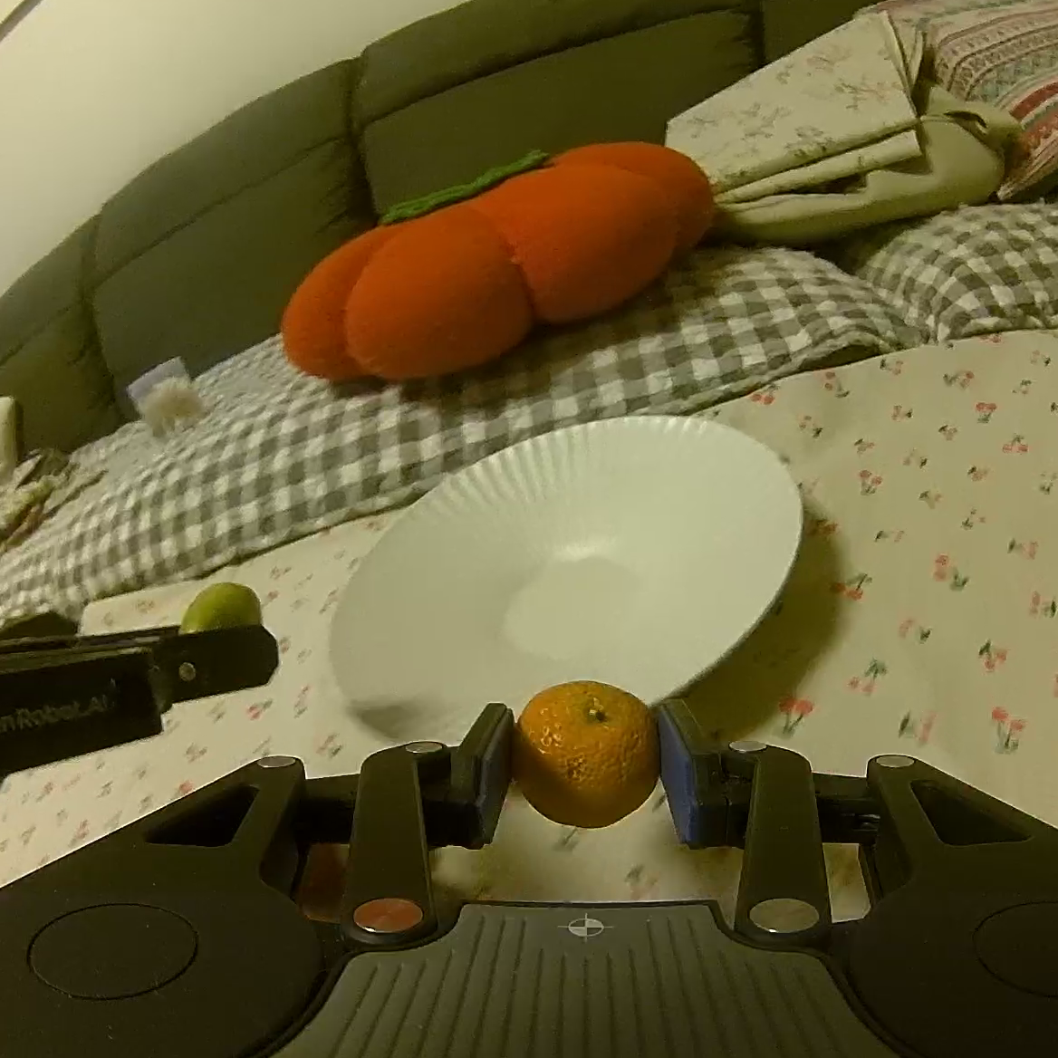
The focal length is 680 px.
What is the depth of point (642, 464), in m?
0.338
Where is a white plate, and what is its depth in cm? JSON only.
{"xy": [620, 553], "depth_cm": 32.4}
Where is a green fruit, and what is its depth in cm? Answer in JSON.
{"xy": [222, 606], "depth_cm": 18.0}
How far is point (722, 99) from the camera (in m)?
0.615
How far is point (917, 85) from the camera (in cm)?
46.5
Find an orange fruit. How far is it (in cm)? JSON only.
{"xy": [584, 745], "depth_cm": 12.5}
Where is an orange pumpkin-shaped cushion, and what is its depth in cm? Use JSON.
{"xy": [443, 291], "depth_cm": 39.2}
